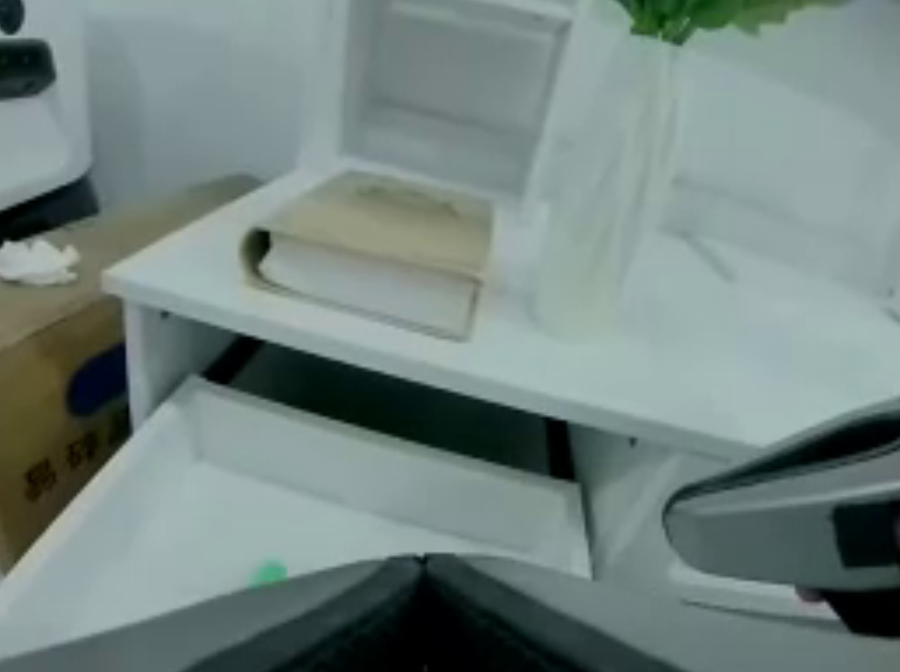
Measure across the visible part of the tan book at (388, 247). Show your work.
Actual size ~ 14.6 cm
Endpoints: (272, 217), (485, 273)
Apparent size = sqrt((485 - 272)**2 + (273 - 217)**2) = 220 px
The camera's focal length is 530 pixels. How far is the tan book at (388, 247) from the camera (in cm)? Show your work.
Depth = focal length * actual size / apparent size = 530 * 14.6 / 220 = 35.2 cm
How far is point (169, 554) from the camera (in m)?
0.36
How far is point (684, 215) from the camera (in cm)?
80.7
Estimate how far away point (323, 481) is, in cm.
43.6
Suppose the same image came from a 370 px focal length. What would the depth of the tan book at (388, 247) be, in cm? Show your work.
Depth = focal length * actual size / apparent size = 370 * 14.6 / 220 = 24.6 cm
